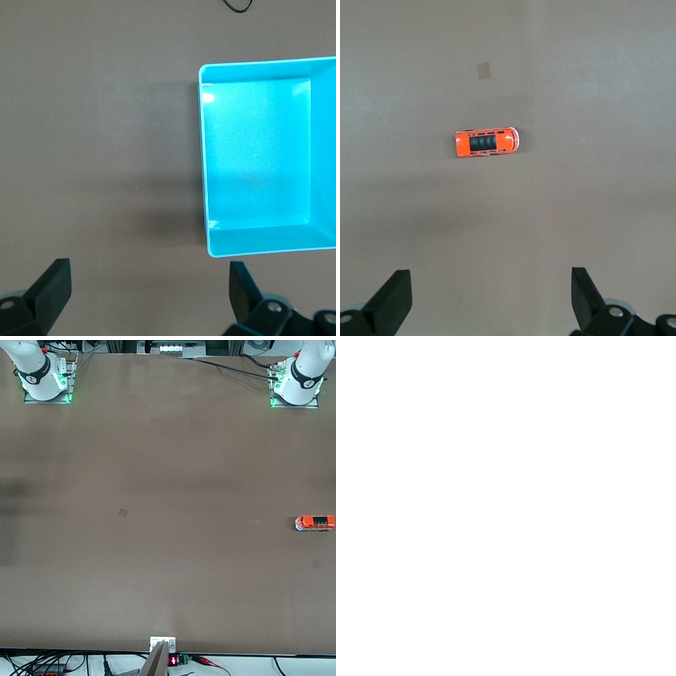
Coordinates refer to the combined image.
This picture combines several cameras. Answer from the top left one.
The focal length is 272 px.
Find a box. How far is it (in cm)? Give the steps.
Position in the image: (330, 154)
Edges: (272, 61), (283, 251)
Span in pixels = √((283 - 272)² + (251 - 61)²) = 190 px
Actual span ≈ 32.6 cm
Distance = focal length × actual span / span in pixels = 272 × 32.6 / 190 = 46.7 cm
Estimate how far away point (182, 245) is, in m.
0.568
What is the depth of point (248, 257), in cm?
57.4
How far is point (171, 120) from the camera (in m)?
0.533
